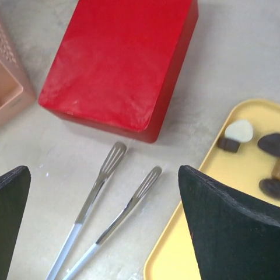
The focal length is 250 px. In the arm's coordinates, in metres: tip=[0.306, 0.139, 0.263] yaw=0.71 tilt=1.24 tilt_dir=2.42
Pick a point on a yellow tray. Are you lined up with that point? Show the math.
Yellow tray: pixel (175, 251)
Where the gripper would land if it went straight down: (170, 203)
Offset right in the picture ≈ 0.003 m
Offset up in the picture ≈ -0.064 m
Picture right, in the arm's axes = (cos(yaw), sin(yaw)) = (cos(0.71), sin(0.71)) = (0.758, 0.652)
Picture up, in the arm's axes = (-sin(yaw), cos(yaw)) = (-0.652, 0.758)
Move = offset right * picture right + offset up * picture up = 0.003 * (0.758, 0.652) + (-0.064) * (-0.652, 0.758) = (0.044, -0.047) m
Target = tip + move = (0.306, 0.139) + (0.044, -0.047) = (0.350, 0.092) m
Length of the move = sqrt(0.044^2 + (-0.047)^2) = 0.064 m
Lined up (within 0.02 m)? 0.064 >= 0.02, so no
